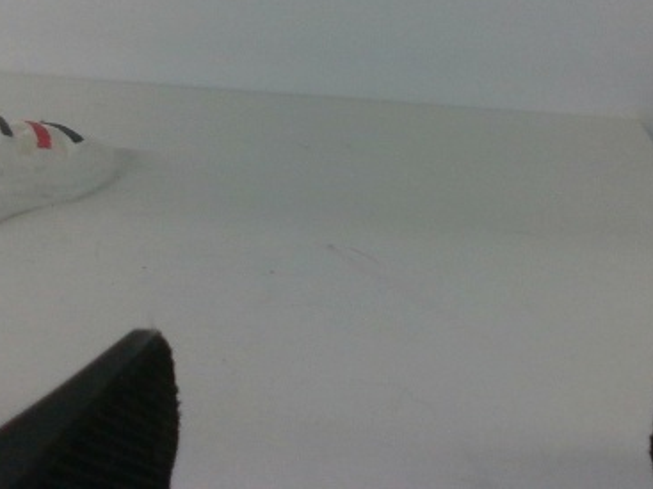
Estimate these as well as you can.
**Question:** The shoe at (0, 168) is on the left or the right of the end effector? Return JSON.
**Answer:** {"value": "left"}

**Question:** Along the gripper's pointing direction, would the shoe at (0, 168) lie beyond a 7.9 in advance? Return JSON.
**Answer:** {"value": true}

